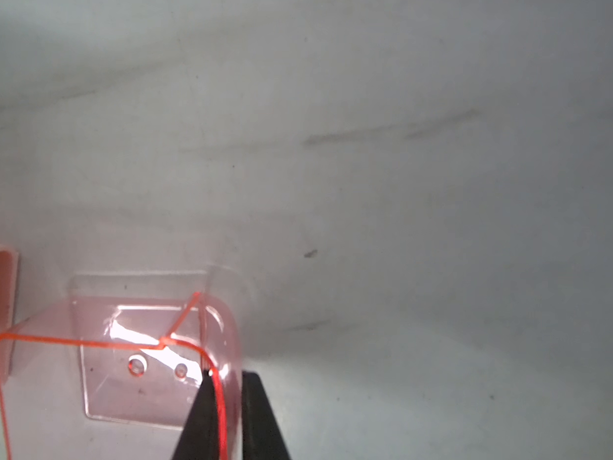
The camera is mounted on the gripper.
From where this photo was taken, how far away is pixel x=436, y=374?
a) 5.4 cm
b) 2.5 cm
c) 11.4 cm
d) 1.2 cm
c)
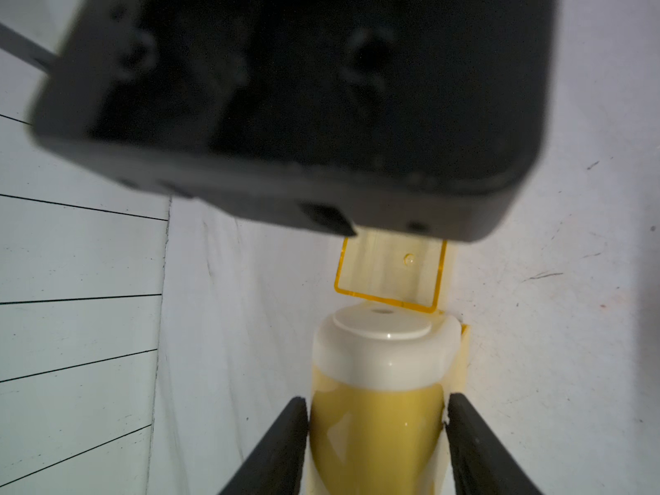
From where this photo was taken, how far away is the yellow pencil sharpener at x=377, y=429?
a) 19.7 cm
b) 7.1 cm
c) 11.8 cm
b)
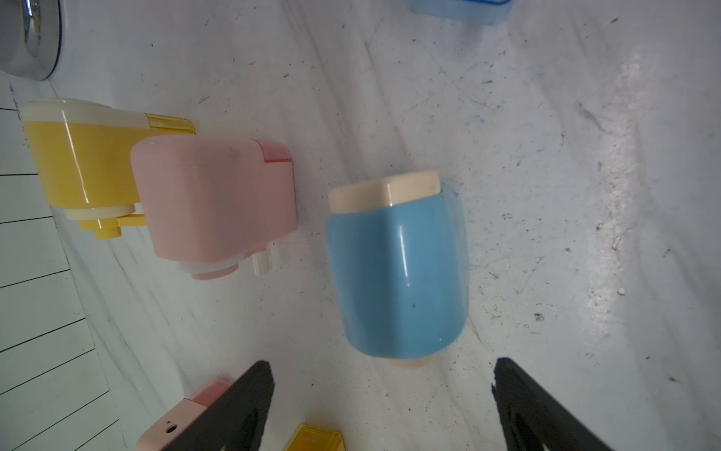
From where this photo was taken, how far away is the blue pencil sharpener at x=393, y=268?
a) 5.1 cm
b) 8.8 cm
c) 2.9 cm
b)
